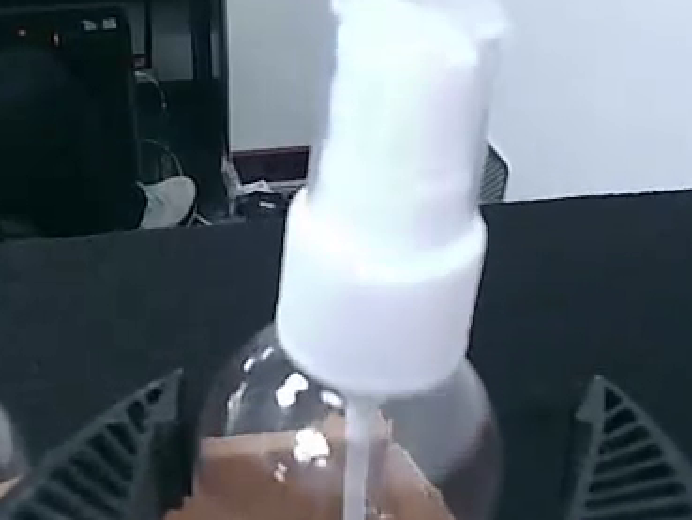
which is nearer, pixel (642, 254) or pixel (263, 45)
That would be pixel (642, 254).
which is nearer, pixel (582, 342) or pixel (666, 466)
That would be pixel (666, 466).
which is nearer, pixel (646, 453) or pixel (257, 36)
That would be pixel (646, 453).
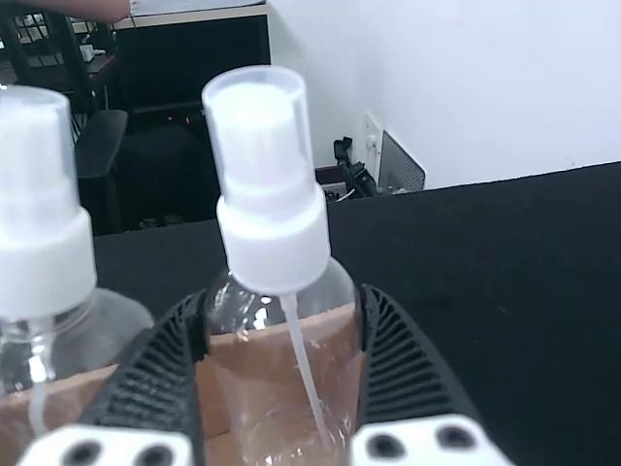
which is nearer, pixel (364, 219) or pixel (386, 394)
That would be pixel (386, 394).
which is nearer, pixel (513, 190) or pixel (533, 102)
That would be pixel (513, 190).
which is nearer, pixel (591, 286) or pixel (507, 55)
That would be pixel (591, 286).
